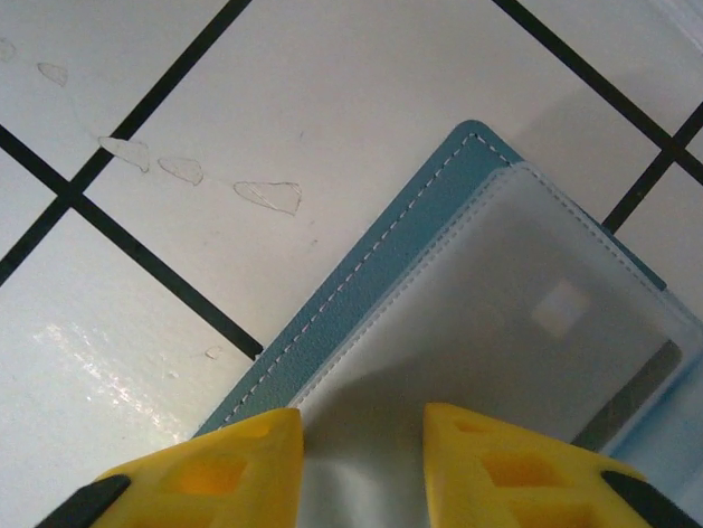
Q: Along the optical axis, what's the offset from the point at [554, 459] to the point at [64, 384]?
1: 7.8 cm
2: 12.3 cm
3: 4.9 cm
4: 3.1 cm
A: 4
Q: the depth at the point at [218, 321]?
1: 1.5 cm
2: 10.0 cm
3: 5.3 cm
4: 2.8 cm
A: 2
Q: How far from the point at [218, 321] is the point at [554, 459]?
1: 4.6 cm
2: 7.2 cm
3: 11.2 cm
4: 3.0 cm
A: 2
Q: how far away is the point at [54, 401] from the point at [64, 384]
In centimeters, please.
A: 0.4 cm.
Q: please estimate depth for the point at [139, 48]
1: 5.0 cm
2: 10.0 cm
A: 2
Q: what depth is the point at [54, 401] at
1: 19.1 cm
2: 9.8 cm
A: 2
